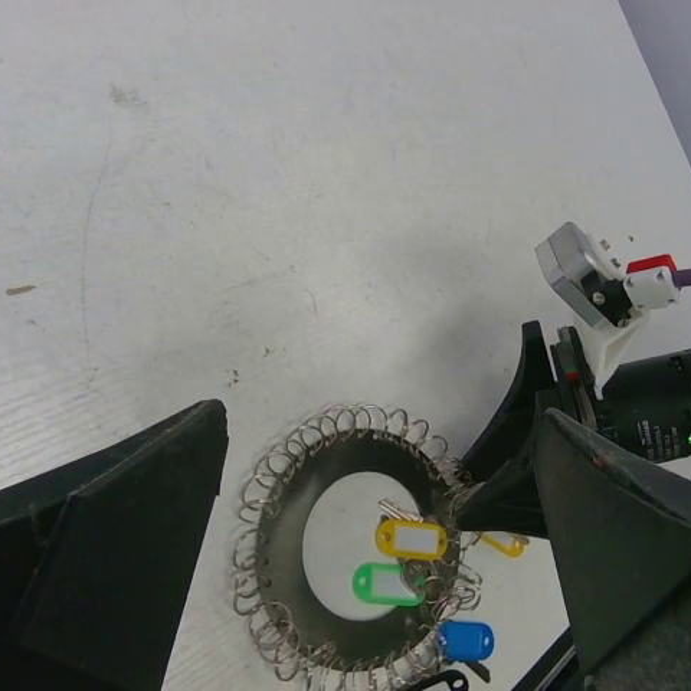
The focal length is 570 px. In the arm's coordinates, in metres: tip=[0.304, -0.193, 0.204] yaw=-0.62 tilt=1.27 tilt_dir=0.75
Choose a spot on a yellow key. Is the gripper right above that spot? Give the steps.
Yellow key: pixel (398, 539)
Where the gripper would land: (200, 476)
Gap right in the image ≈ 0.125 m
Gap up in the image ≈ -0.030 m
Image right, in the arm's axes = (cos(yaw), sin(yaw)) = (cos(-0.62), sin(-0.62)) = (0.814, -0.581)
Image up, in the arm's axes = (-sin(yaw), cos(yaw)) = (0.581, 0.814)
Move = gap right × image right + gap up × image up = 0.125 × (0.814, -0.581) + (-0.030) × (0.581, 0.814) = (0.084, -0.097) m
New position = tip + move = (0.304, -0.193) + (0.084, -0.097) = (0.388, -0.290) m
Length of the move = √(0.084² + (-0.097)²) = 0.128 m
Lined up (within 0.02 m)? 0.128 ≥ 0.02, so no
